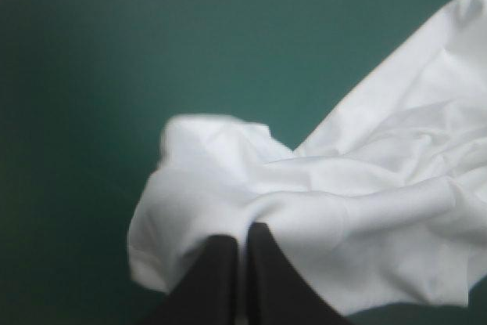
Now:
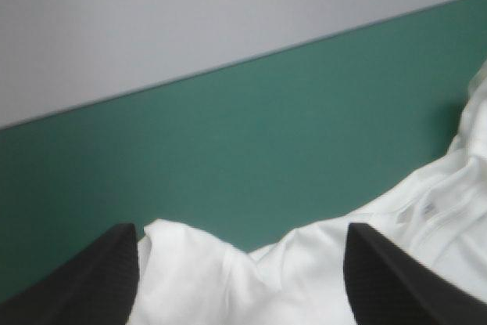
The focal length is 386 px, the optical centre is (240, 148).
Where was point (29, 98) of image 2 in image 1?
out of view
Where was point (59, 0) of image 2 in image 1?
out of view
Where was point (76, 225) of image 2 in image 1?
[101, 59]
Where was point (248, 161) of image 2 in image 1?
[226, 8]
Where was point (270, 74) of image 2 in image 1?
out of view
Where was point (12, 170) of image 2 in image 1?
[50, 24]
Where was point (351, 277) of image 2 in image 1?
on the gripper
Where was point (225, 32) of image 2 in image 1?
out of view
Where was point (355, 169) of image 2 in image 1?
[312, 8]
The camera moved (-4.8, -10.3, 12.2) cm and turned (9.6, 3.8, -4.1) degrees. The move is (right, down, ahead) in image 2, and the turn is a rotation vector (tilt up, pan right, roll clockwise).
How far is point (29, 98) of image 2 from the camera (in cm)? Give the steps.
In image 1: out of view, so can't triangulate
Depth by eye ≈ 36.4 cm
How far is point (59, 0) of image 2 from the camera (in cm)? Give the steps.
In image 1: out of view, so can't triangulate
Depth by eye ≈ 38.0 cm
